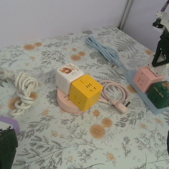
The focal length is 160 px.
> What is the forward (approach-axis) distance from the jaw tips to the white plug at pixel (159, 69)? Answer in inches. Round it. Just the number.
14
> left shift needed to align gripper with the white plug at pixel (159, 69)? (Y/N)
N
